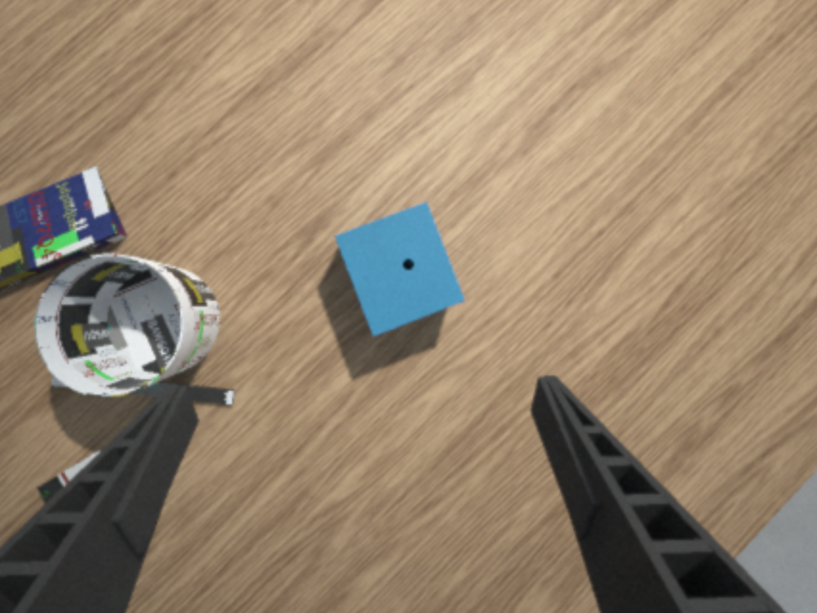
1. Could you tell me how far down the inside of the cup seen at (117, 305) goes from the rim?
7.0 cm
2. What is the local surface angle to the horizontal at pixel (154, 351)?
0°
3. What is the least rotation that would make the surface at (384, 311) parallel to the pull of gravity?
90°
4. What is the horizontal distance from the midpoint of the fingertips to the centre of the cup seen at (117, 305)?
15.6 cm
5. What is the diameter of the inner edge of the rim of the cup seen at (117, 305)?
8.6 cm
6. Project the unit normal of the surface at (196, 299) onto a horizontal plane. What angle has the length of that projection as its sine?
88°
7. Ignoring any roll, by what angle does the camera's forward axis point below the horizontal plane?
84°
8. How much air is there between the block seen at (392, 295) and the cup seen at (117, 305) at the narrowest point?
10.5 cm
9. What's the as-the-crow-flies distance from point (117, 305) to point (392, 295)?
21.5 cm
